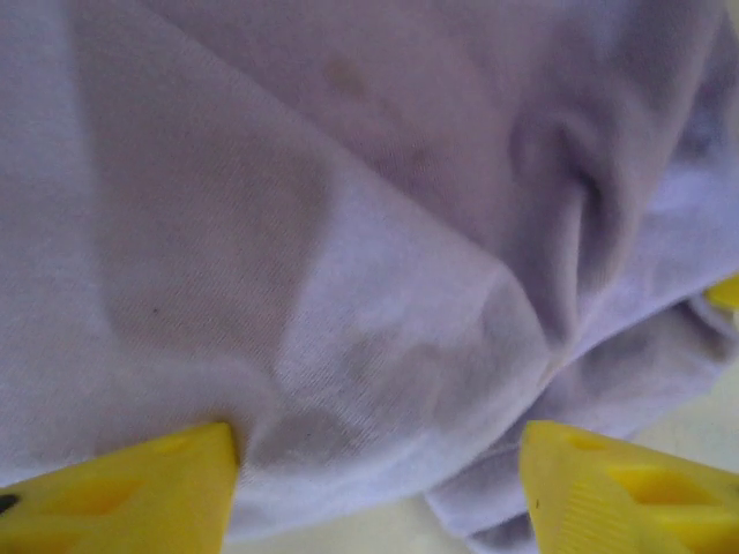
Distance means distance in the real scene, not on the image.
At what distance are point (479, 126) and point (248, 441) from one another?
3.64 inches

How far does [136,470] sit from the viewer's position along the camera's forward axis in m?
0.072

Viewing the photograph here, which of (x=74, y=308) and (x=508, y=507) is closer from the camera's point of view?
(x=74, y=308)

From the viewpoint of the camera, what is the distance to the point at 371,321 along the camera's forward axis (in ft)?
0.291

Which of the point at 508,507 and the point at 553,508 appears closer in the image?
the point at 553,508

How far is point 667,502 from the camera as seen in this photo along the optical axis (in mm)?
70

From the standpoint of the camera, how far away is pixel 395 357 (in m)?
0.090

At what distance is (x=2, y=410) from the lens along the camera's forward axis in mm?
82

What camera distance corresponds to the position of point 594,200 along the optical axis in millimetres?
113

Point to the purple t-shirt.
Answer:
(348,231)

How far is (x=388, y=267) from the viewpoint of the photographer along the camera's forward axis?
0.293ft

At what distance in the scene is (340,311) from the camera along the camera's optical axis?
8.7 cm

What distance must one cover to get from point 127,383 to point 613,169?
116mm

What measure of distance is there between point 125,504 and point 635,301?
0.401ft

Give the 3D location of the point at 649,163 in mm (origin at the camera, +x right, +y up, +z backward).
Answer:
(68, 28, -110)

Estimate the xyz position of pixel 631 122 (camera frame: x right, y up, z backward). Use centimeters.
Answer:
(6.3, 3.7, -10.9)

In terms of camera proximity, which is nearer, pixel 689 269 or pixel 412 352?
pixel 412 352

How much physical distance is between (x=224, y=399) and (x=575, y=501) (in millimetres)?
63
